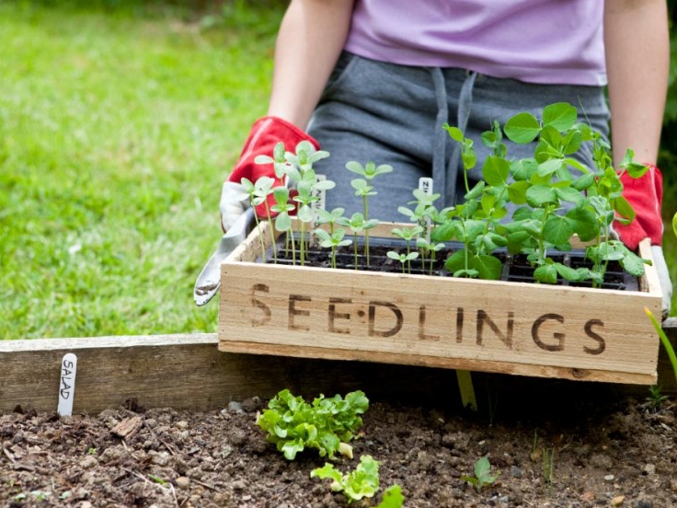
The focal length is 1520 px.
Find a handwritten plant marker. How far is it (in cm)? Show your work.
Pixel: (66, 385)
Endpoints: (63, 415), (70, 353)
Size in pixels = sqrt((70 - 63)**2 + (415 - 353)**2) = 62 px
Actual size ~ 6.2 cm
Distance = focal length * actual size / size in pixels = 1520 * 6.2 / 62 = 152.0 cm
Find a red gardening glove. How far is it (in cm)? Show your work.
Pixel: (257, 170)
Endpoints: (222, 225), (286, 121)
Size in pixels = sqrt((286 - 222)**2 + (225 - 121)**2) = 122 px
Actual size ~ 13.6 cm
Distance = focal length * actual size / size in pixels = 1520 * 13.6 / 122 = 169.4 cm
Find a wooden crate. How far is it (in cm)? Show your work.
Pixel: (436, 318)
Endpoints: (223, 300), (657, 337)
Size in pixels = sqrt((657 - 223)**2 + (337 - 300)**2) = 436 px
Actual size ~ 41.5 cm
Distance = focal length * actual size / size in pixels = 1520 * 41.5 / 436 = 144.7 cm
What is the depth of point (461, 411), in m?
1.582
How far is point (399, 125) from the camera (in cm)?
189.0
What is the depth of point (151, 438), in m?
1.462
